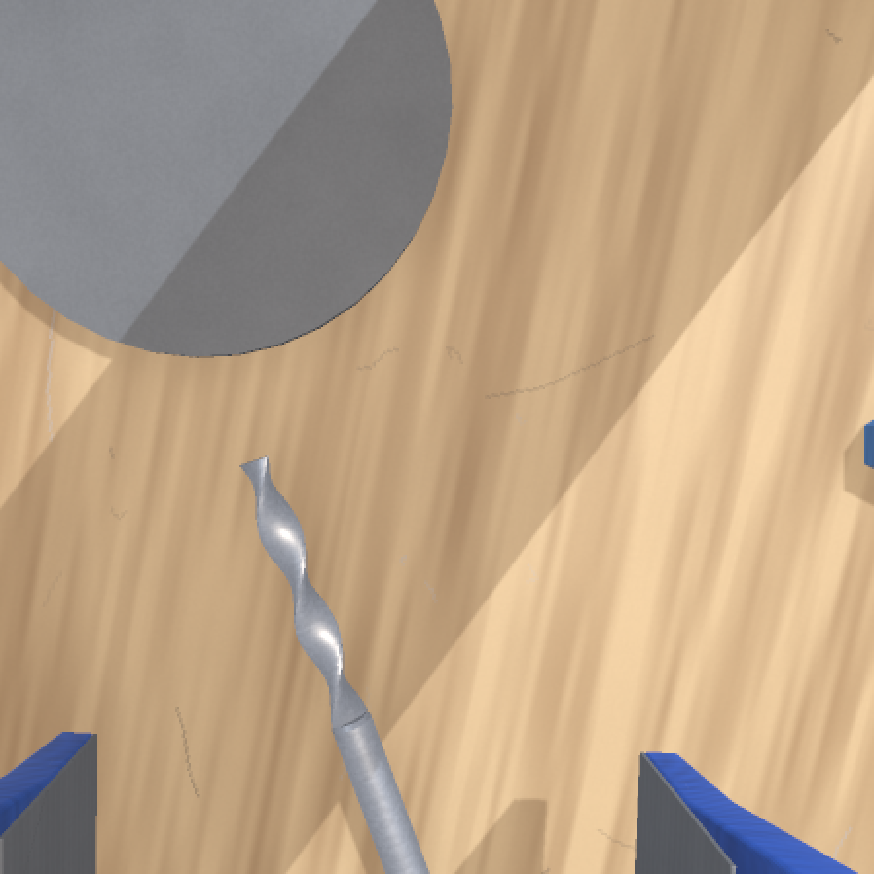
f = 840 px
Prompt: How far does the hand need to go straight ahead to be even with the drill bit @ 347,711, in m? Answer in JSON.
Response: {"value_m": 0.019}

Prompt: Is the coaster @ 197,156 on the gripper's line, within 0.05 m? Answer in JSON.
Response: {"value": false}

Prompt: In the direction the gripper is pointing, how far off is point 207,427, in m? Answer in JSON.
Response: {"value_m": 0.023}

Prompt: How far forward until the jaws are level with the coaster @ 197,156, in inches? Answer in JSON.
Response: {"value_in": 0.7}

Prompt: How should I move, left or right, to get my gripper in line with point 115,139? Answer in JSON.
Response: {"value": "left"}

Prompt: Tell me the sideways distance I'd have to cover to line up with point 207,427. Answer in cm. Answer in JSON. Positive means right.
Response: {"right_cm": -3.0}

